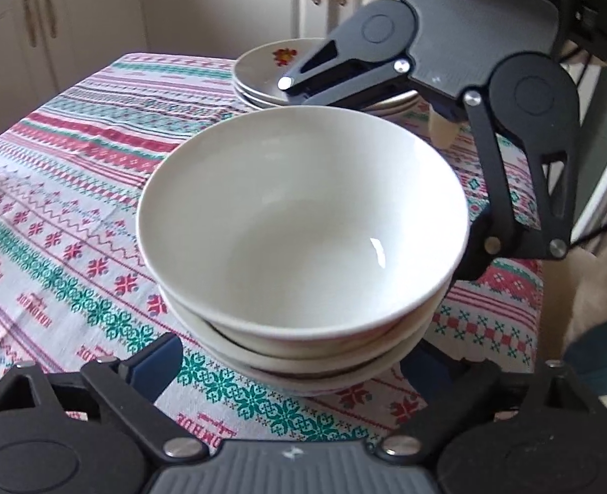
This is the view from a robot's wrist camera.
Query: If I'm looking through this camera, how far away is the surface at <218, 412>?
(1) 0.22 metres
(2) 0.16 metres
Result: (2)
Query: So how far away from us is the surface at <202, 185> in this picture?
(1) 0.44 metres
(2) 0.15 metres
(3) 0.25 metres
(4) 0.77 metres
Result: (2)
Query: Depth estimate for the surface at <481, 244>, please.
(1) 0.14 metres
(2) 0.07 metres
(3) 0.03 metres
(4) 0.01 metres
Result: (1)
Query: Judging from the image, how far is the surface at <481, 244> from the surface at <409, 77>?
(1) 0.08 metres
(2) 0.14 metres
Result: (1)
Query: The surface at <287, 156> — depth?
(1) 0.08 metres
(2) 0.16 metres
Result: (2)
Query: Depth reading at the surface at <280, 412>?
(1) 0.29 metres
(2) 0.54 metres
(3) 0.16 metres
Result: (3)
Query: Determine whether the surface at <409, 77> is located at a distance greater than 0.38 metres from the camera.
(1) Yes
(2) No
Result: (2)
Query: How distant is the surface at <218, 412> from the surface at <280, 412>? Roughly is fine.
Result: 0.03 metres
